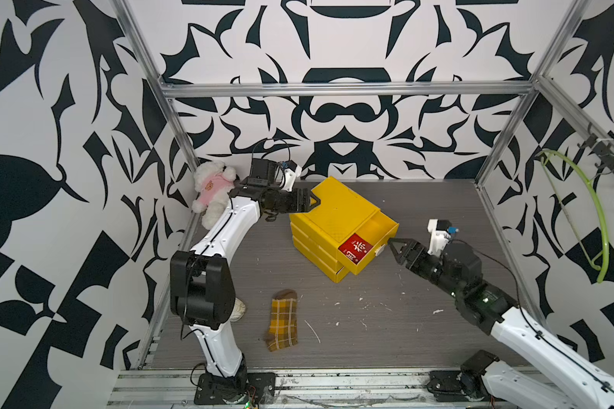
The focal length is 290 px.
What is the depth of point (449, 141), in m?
1.128
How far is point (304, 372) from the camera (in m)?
0.786
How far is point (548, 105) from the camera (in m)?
0.857
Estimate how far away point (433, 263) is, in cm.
65.3
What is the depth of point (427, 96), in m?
0.991
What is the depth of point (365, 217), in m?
0.837
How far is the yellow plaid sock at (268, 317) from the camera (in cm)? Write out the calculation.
Actual span ≈ 13.1 cm
Edge pixels: (265, 340), (272, 294)
Span in pixels = √((272 - 265)² + (340 - 294)²) = 47 px
Distance from the camera = focal length · actual span / span in pixels = 290 · 13.1 / 47 = 80.8 cm
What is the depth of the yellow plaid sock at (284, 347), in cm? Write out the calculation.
Actual span ≈ 7.7 cm
Edge pixels: (270, 352), (297, 342)
Span in pixels = √((297 - 270)² + (352 - 342)²) = 29 px
Distance from the camera = focal length · actual span / span in pixels = 290 · 7.7 / 29 = 77.0 cm
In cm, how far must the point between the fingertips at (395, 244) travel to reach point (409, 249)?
9.6
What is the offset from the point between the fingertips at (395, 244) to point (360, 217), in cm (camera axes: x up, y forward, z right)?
7.1, 7.1, -8.3
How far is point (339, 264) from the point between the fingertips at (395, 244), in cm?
16.4
